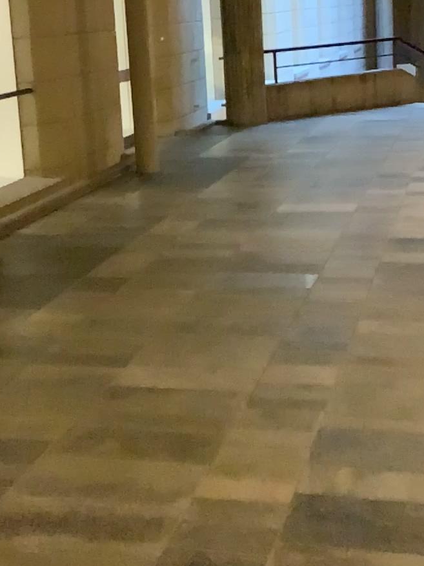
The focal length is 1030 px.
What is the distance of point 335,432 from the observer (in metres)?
3.68

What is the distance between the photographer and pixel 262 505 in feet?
10.5

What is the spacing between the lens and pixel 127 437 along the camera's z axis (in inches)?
147

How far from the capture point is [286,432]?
146 inches

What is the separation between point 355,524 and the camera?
306cm

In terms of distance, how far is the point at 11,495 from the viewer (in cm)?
334
